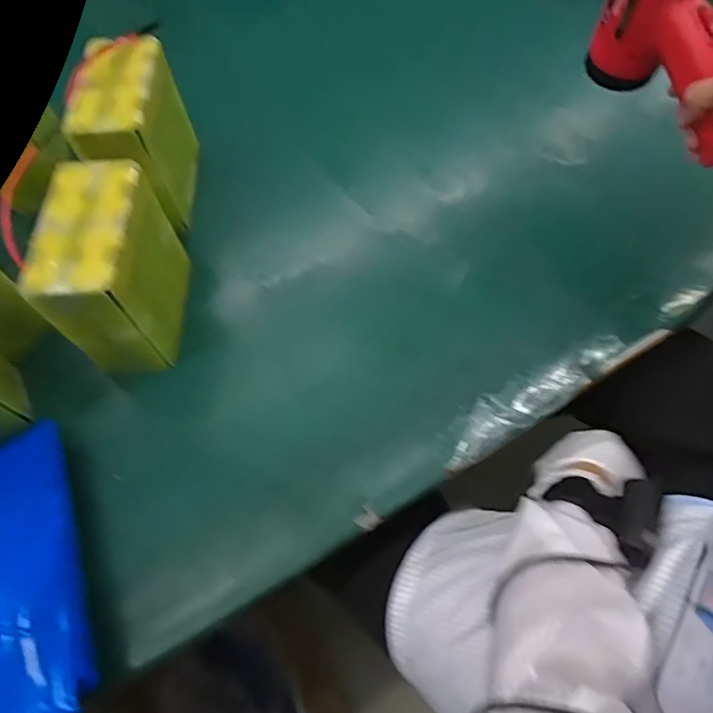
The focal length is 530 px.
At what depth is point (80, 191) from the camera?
0.457 metres

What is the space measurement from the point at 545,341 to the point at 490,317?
0.060 metres

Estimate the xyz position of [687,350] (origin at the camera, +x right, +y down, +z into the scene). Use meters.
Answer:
(0.350, -0.007, 0.562)

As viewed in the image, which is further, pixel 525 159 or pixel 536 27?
pixel 536 27

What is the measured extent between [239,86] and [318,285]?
0.319 meters

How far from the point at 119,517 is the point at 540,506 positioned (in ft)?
1.222

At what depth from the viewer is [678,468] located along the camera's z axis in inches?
19.11

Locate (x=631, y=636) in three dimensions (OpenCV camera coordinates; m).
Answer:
(0.169, 0.171, 0.325)

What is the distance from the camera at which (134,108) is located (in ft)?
1.638

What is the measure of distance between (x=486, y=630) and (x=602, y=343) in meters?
0.290

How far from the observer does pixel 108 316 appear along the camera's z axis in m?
0.443

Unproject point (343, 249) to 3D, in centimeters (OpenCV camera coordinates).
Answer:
(-1.4, -11.8, 58.7)

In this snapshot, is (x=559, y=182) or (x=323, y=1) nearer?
(x=559, y=182)

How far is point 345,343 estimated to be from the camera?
0.561 meters

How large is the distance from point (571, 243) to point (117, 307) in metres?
0.470

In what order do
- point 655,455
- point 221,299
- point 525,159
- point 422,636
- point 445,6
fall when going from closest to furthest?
1. point 422,636
2. point 655,455
3. point 221,299
4. point 525,159
5. point 445,6

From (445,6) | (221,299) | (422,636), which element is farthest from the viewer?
(445,6)

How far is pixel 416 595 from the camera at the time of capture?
47.5 centimetres

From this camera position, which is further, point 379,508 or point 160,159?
point 160,159

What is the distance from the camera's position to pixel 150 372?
53.2cm

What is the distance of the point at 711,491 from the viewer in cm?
45.7

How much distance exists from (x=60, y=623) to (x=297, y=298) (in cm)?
35.7

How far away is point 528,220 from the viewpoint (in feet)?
1.993
